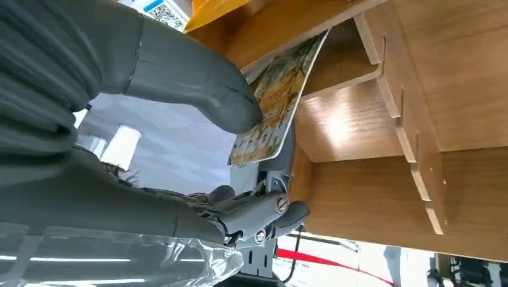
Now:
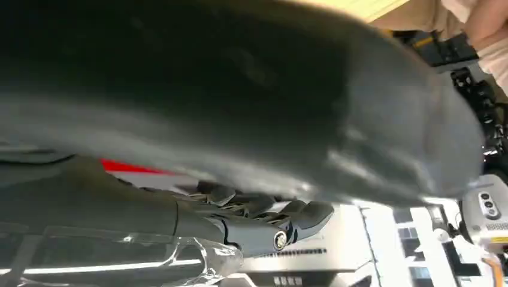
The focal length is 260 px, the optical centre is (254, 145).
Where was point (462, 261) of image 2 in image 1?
out of view
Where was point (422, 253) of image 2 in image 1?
out of view
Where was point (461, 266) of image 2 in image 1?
out of view
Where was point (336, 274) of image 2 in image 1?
out of view
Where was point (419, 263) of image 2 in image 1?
out of view
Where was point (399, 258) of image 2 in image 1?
out of view
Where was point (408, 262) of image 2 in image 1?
out of view
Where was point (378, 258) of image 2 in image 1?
out of view
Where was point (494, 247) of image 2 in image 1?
out of view
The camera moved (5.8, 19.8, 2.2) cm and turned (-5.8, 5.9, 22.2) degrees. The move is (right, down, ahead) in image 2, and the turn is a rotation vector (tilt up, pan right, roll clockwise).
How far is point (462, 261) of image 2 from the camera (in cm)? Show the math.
In image 1: out of view, so can't triangulate
Estimated depth ≈ 440.6 cm
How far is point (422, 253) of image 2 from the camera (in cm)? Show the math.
In image 1: out of view, so can't triangulate
Estimated depth ≈ 471.4 cm
